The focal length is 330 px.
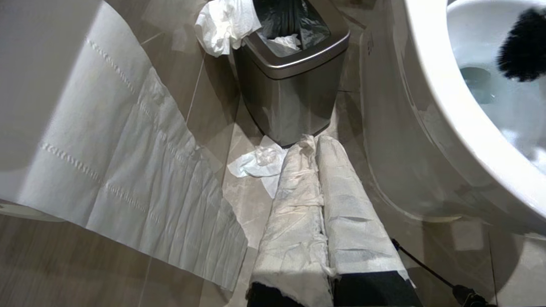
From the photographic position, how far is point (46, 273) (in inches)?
10.51

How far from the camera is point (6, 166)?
0.413 feet

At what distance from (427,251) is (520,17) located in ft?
1.591

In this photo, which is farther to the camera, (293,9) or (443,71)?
(293,9)

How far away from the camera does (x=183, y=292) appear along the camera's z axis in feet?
1.876

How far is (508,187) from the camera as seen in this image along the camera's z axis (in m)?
0.313

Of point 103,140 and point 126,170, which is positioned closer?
point 103,140

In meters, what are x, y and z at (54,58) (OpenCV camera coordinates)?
(-0.097, -0.042, 0.149)

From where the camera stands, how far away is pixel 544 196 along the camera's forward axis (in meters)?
0.308

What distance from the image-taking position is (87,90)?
157 millimetres

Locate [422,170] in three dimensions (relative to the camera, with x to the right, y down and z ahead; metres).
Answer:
(0.292, 0.034, 0.624)

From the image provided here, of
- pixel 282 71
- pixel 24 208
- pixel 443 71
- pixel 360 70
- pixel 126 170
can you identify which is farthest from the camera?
pixel 360 70

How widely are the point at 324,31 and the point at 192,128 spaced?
11.89 inches

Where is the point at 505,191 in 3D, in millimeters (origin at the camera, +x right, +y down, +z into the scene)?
(234, 39, 318)

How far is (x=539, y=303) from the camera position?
653mm

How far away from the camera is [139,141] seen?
0.665ft

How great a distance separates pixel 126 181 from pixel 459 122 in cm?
33.1

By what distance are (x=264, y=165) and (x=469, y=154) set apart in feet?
1.703

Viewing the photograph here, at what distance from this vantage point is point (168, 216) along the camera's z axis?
0.260 m

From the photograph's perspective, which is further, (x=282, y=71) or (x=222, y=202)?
(x=282, y=71)

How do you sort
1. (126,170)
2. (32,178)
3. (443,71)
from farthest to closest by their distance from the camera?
(443,71) > (126,170) > (32,178)

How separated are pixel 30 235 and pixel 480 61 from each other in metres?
0.705

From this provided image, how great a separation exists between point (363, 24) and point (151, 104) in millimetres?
970
